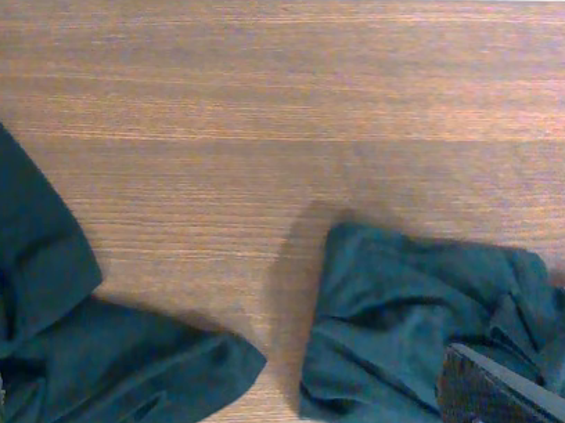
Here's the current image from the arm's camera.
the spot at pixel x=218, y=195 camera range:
37.8 centimetres.
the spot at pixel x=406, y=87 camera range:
43.2 centimetres.
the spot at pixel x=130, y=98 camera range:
38.5 centimetres.
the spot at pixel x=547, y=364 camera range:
36.2 centimetres.
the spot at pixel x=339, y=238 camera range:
36.9 centimetres.
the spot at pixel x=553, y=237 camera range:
42.0 centimetres.
